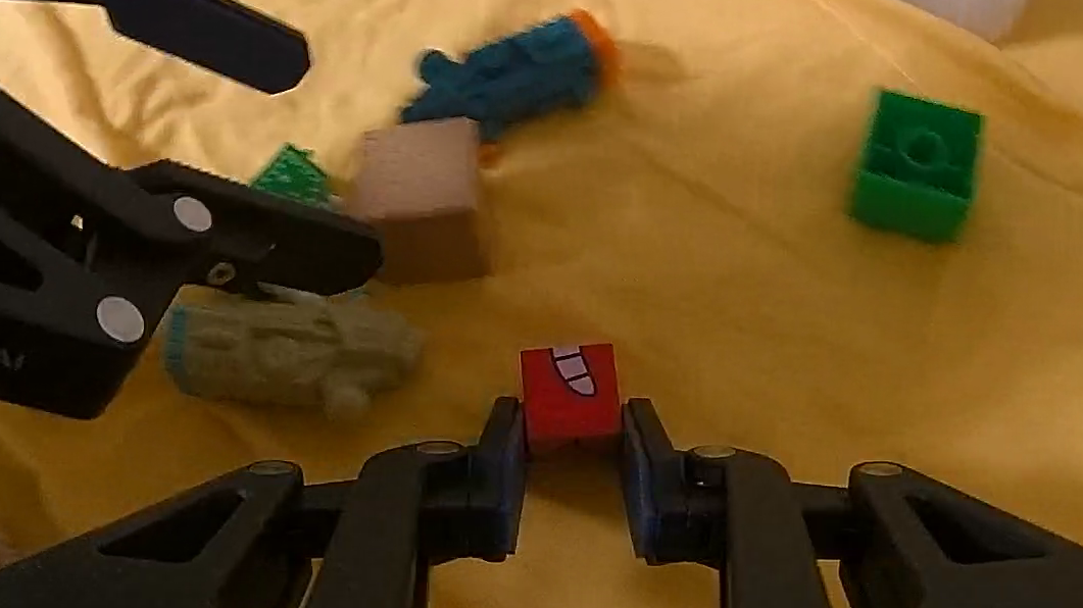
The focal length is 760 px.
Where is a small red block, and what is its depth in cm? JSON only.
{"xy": [570, 395], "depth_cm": 13.3}
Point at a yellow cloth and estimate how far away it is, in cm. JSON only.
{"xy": [820, 370], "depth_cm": 16.5}
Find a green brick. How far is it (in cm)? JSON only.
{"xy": [915, 165], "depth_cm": 17.3}
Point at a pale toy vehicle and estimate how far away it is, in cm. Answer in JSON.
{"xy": [296, 356], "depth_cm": 16.0}
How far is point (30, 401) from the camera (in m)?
0.08
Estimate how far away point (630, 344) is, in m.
0.17
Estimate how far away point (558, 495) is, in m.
0.15
